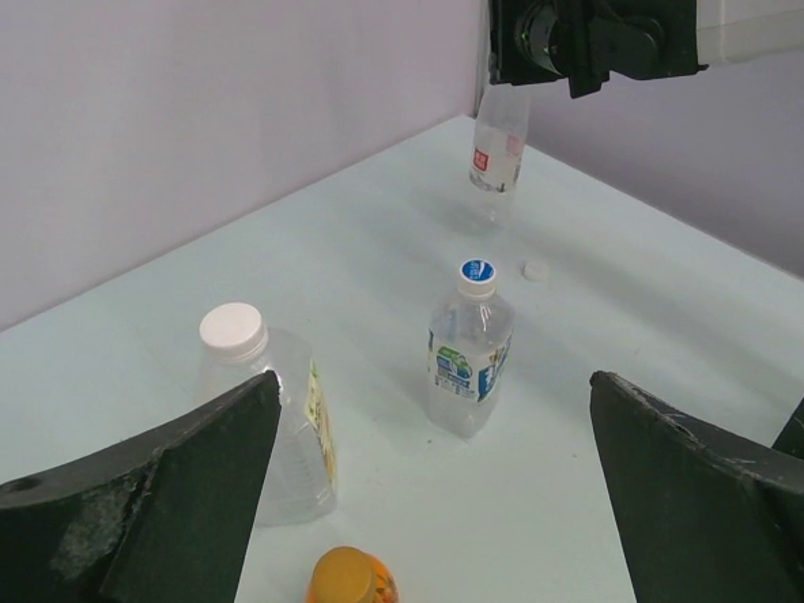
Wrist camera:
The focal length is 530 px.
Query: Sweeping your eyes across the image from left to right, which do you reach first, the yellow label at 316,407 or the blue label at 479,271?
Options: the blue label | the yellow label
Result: the yellow label
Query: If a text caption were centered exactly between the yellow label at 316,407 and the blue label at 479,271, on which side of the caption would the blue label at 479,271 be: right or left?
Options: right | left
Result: right
